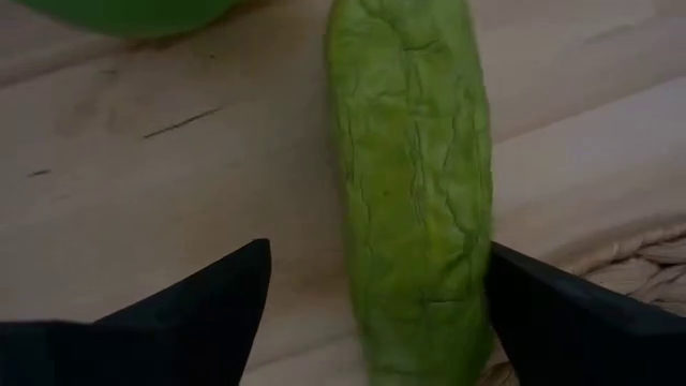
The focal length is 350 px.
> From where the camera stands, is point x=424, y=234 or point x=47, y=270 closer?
Point x=424, y=234.
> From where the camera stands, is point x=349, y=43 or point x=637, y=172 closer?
Point x=349, y=43.
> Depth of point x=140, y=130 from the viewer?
11.0 cm.
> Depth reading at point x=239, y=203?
11.4 cm.
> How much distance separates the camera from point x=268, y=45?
11.1 cm.
